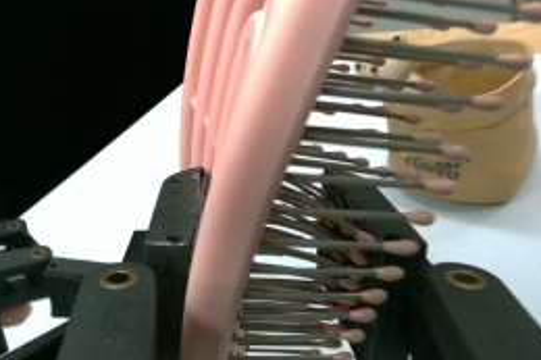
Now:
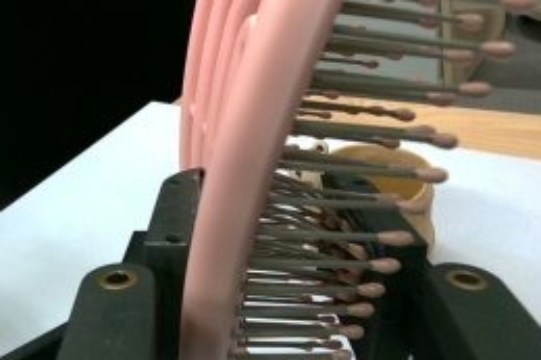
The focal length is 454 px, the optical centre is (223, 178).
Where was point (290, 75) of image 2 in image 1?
moved
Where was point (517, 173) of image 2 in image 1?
out of view
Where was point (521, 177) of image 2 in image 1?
out of view
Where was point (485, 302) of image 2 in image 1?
on the gripper
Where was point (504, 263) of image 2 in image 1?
out of view
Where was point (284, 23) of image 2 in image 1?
moved
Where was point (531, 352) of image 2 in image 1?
on the gripper
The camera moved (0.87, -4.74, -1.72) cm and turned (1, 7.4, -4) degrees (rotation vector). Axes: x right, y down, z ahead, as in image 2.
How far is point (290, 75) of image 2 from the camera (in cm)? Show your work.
Match in image 1: it moved, so can't triangulate
Depth by eye ~ 5.2 cm
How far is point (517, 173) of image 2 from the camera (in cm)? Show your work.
Match in image 1: out of view, so can't triangulate
Depth by eye ~ 35.0 cm
